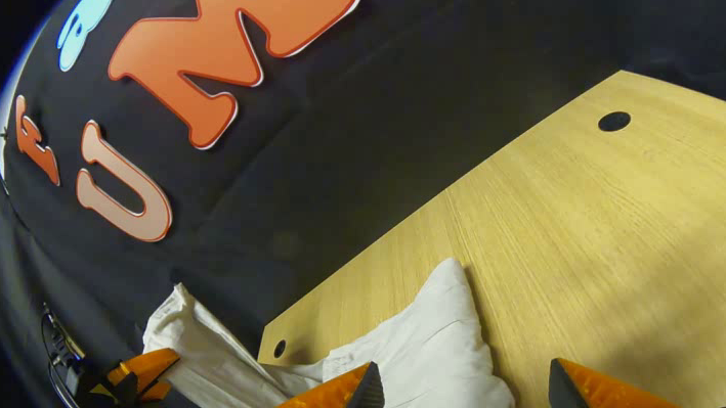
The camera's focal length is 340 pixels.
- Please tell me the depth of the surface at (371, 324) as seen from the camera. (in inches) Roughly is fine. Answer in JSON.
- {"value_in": 20}
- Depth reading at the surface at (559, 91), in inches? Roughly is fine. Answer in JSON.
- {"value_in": 18}
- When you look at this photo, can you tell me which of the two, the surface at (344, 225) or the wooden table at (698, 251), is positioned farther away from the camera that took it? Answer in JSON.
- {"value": "surface at (344, 225)"}
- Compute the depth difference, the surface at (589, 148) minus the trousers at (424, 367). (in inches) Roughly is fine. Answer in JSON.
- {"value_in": 4}
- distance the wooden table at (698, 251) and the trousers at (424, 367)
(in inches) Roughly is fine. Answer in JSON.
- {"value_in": 12}
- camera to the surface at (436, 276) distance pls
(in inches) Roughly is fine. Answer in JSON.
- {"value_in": 15}
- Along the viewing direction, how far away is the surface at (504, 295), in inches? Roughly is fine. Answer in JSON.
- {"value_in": 13}
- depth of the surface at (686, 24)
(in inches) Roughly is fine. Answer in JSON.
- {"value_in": 11}
